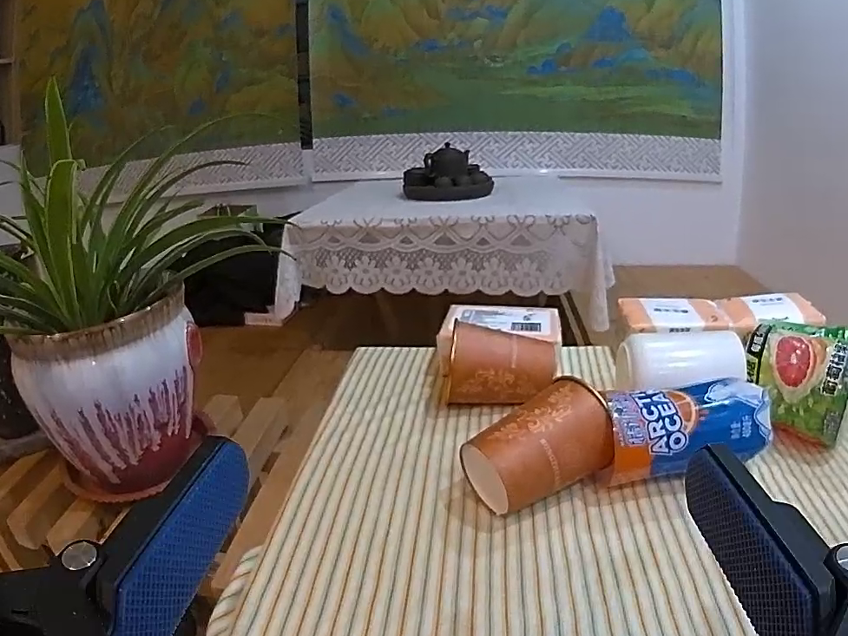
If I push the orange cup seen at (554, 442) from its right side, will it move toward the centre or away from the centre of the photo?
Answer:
toward the centre
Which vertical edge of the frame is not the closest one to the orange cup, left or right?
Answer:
left
